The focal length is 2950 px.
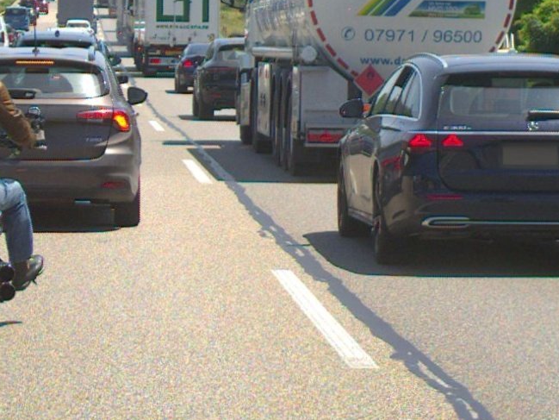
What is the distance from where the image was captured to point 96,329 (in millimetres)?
15832

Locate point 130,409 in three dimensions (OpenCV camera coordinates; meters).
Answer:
(-0.63, 0.83, 12.48)

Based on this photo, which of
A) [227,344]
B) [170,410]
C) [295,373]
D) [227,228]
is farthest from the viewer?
[227,228]

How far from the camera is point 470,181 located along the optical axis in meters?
19.5

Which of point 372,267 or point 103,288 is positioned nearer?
point 103,288

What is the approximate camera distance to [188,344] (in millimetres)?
15109

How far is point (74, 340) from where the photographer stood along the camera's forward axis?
1527cm

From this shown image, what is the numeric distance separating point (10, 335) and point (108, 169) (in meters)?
8.17

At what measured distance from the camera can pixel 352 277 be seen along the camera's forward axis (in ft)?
63.8

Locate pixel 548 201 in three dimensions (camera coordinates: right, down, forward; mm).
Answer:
(1760, -56, 19495)

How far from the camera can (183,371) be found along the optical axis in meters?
14.0

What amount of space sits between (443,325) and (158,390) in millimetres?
3556

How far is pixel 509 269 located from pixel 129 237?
13.1ft

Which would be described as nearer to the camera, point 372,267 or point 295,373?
point 295,373

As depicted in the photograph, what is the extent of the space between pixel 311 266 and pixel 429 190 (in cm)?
103

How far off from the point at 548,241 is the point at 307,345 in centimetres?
482

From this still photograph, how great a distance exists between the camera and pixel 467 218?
19462mm

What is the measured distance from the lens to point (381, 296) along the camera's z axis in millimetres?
17888

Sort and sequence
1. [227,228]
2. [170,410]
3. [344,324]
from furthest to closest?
[227,228]
[344,324]
[170,410]

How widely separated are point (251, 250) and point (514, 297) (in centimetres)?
407

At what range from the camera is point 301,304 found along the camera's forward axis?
17.5m

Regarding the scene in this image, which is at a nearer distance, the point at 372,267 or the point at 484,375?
the point at 484,375

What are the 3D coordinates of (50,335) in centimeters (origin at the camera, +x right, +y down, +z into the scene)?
(-120, 65, 1541)
